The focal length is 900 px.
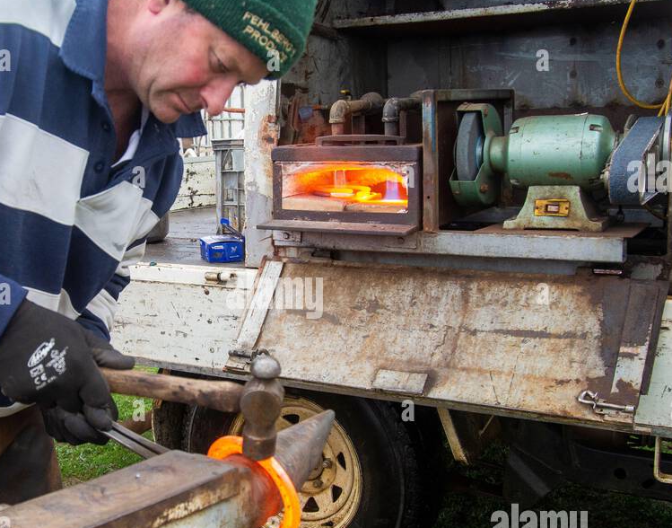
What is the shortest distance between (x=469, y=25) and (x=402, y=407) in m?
2.03

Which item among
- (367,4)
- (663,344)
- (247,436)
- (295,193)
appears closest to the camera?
(247,436)

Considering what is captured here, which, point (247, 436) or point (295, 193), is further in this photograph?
point (295, 193)

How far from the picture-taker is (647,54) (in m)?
4.42

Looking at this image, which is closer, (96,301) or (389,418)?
(96,301)

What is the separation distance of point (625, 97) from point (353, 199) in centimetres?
188

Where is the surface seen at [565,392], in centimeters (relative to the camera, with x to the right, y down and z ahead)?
(71, 40, 282)

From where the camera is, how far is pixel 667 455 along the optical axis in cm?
315

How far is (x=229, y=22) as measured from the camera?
179 cm

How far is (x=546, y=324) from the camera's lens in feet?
9.70

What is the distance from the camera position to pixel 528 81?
4622mm

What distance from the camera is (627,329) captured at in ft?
9.25

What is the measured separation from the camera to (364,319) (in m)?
3.25

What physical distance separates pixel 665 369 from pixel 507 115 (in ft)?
5.60

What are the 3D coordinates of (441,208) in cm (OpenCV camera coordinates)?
(38, -20, 328)

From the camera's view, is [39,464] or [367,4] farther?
[367,4]

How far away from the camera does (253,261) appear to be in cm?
359

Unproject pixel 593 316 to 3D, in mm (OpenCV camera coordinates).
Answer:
(816, 170, 2907)

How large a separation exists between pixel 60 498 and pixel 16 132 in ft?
2.51

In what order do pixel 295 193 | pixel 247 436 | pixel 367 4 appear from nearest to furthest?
pixel 247 436
pixel 295 193
pixel 367 4

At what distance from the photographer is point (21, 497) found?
2172 millimetres

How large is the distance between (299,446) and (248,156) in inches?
80.4

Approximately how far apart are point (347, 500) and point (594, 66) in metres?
2.44
